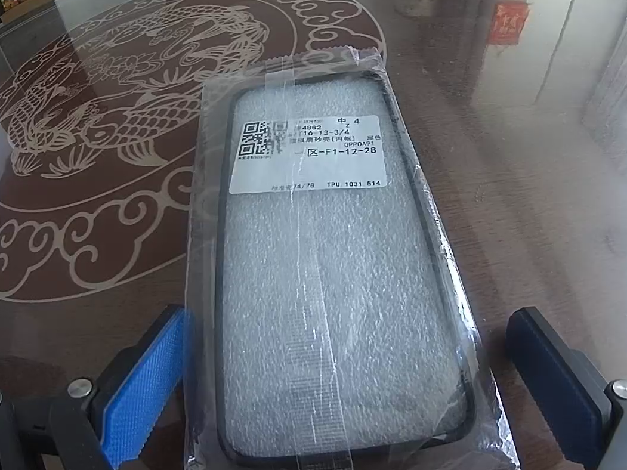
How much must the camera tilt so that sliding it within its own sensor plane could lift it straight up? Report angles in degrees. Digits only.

59

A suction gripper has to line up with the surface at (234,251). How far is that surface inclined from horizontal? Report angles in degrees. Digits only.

5

